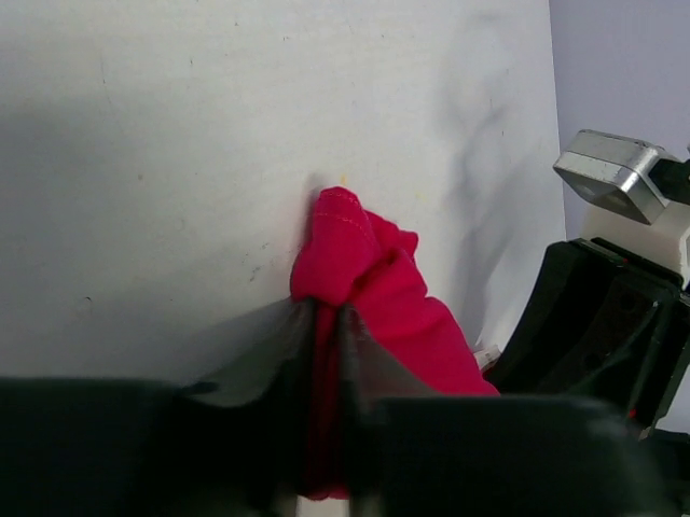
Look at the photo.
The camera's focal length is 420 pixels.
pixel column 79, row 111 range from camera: 9.2 cm
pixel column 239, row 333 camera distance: 13.0 cm
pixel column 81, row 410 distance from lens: 3.3 cm
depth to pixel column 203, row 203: 11.8 cm
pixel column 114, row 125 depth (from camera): 9.8 cm
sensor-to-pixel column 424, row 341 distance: 17.1 cm
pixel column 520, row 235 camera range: 40.4 cm
